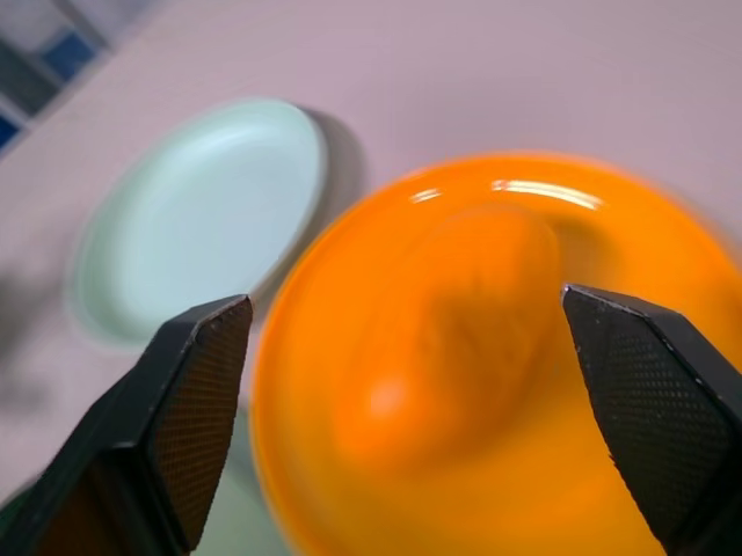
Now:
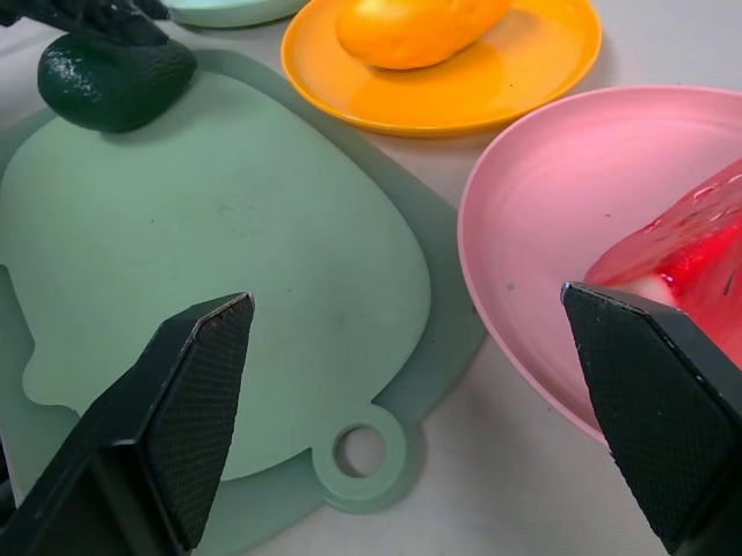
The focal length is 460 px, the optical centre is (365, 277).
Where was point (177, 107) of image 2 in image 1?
hidden
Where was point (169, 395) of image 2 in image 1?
on the gripper
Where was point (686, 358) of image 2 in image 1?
on the gripper
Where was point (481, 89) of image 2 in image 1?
hidden
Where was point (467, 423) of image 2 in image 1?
out of view
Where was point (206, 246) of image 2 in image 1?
out of view
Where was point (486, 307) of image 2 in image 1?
out of view
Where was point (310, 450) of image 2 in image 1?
out of view
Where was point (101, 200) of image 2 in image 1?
out of view
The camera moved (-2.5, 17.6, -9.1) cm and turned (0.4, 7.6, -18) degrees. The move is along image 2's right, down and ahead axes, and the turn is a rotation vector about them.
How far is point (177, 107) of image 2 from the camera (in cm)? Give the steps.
Match in image 1: hidden, so can't triangulate
Depth ≈ 30.7 cm
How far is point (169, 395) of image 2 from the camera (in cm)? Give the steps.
Match in image 1: it moves with the camera, so can't triangulate
Depth ≈ 6.2 cm
